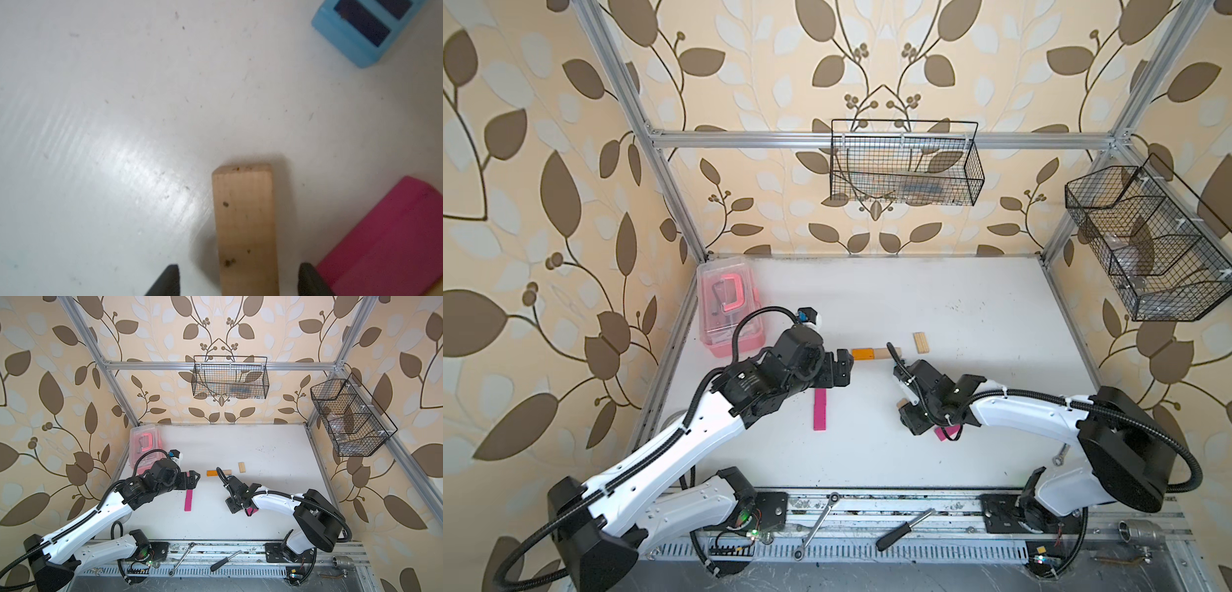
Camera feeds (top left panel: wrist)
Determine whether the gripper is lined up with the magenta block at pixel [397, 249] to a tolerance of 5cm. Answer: No
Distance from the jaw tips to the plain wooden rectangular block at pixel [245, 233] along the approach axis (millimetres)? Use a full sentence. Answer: The axial distance from the jaws to the plain wooden rectangular block at pixel [245, 233] is 6mm.
